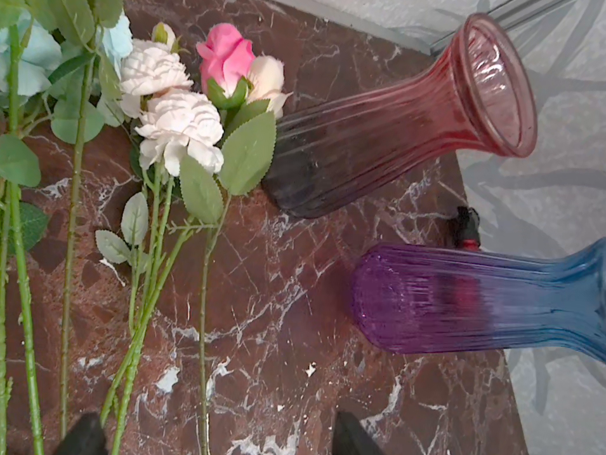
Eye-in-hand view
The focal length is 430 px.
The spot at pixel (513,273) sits 39.1 centimeters from the camera.
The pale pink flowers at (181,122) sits 31.2 centimeters from the camera.
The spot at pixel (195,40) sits 40.9 centimeters from the camera.
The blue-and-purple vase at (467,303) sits 40.7 centimeters from the camera.
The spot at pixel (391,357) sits 53.5 centimeters from the camera.
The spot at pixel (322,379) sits 45.1 centimeters from the camera.
